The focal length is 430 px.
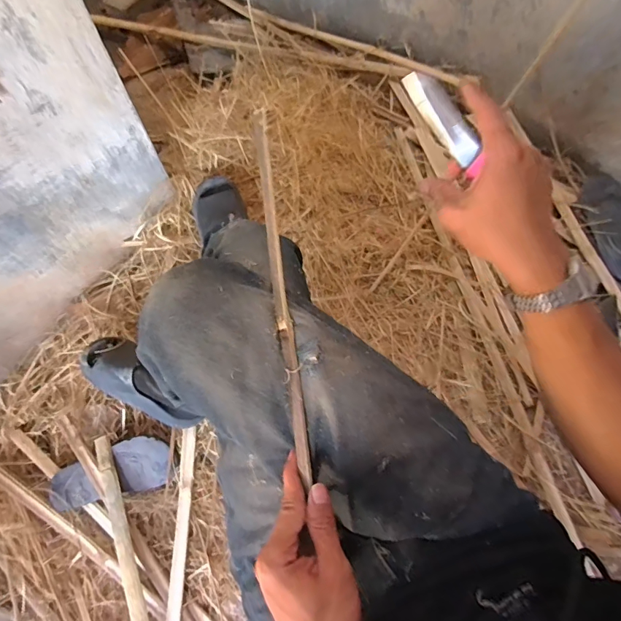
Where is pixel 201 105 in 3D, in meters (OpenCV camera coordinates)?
(-0.257, -0.483, 0.980)

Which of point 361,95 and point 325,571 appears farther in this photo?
point 361,95

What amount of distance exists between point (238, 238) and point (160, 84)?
101.9 cm

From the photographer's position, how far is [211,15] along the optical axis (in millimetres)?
1342

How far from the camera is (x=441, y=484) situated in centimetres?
40.2

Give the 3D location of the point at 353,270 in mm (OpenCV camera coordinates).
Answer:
(95, -92, 978)

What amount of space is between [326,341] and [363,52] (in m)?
1.018

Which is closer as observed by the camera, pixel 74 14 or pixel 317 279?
pixel 74 14

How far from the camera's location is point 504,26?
0.931 meters

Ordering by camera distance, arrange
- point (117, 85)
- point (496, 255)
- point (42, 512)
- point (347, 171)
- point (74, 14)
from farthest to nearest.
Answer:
point (347, 171) > point (42, 512) > point (117, 85) > point (74, 14) > point (496, 255)

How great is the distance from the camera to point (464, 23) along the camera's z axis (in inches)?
38.30

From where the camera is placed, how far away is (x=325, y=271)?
969mm

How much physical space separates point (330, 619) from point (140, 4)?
1691mm

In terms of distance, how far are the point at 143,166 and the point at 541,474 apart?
3.180ft

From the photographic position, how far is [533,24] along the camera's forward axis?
0.895m

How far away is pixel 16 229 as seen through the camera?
70.6 cm

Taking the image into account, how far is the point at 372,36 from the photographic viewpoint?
1.134 m

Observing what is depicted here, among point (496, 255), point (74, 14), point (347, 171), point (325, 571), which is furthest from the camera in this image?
point (347, 171)

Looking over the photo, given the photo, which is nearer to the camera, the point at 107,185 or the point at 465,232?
the point at 465,232

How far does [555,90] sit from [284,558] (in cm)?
107.1

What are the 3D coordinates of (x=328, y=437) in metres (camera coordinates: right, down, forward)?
(0.014, 0.108, 0.368)

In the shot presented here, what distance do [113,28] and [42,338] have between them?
97.9 cm

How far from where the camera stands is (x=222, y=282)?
0.358m
